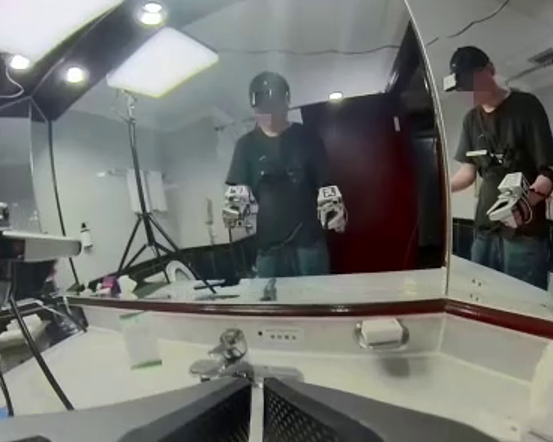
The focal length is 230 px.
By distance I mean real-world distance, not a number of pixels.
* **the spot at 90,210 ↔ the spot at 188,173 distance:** 0.99 m
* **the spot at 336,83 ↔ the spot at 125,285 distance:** 2.21 m
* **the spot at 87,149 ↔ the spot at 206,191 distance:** 1.06 m
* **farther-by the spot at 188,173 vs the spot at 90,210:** 0.82 m
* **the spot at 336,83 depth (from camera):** 1.83 m
